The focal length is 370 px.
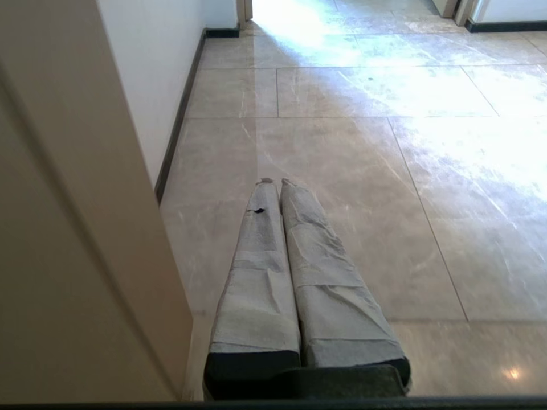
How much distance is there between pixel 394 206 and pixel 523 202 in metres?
0.37

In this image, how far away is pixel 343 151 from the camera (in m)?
1.28

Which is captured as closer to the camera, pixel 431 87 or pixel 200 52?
pixel 431 87

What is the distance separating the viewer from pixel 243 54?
5.973 ft

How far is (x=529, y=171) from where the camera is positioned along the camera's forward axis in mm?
1216

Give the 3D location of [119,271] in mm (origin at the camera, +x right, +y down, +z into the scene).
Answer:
(-147, 64, 346)

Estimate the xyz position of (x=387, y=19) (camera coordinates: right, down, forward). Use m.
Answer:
(0.631, -1.035, 2.134)

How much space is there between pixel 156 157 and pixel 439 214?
2.716 feet

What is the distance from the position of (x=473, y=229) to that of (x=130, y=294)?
956 millimetres

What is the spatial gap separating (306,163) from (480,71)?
3.349ft

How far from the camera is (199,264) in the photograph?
937 millimetres

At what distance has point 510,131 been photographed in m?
1.37

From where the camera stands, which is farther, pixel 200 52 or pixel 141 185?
pixel 200 52

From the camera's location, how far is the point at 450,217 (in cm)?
107.0

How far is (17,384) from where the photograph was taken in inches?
6.89

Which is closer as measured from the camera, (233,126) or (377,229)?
(377,229)

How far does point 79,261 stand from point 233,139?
1102 mm

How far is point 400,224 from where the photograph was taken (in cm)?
105.0

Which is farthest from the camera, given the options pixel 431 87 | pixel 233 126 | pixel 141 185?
pixel 431 87

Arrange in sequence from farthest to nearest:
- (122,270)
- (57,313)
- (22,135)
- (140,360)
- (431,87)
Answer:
(431,87) → (140,360) → (122,270) → (57,313) → (22,135)

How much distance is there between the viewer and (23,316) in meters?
0.18

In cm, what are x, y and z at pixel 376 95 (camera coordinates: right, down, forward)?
(41.5, -44.3, 154.2)

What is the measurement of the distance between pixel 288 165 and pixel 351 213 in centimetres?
27.4
